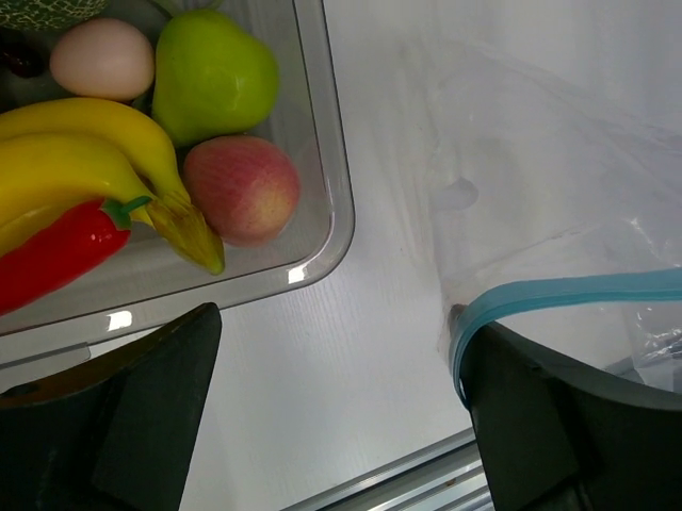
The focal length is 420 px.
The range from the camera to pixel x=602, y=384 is 0.078 metres.
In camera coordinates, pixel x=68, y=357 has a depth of 0.221 metres.
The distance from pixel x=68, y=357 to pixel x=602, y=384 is 0.245 metres.
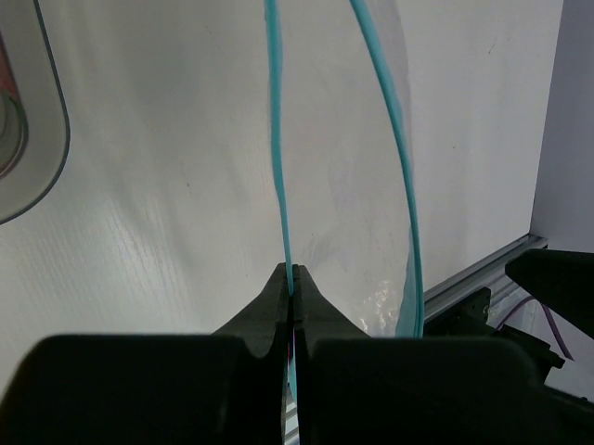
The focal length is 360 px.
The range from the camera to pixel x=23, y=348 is 0.231 metres.
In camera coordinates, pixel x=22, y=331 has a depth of 0.228 metres.
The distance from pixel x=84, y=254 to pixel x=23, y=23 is 0.149 metres.
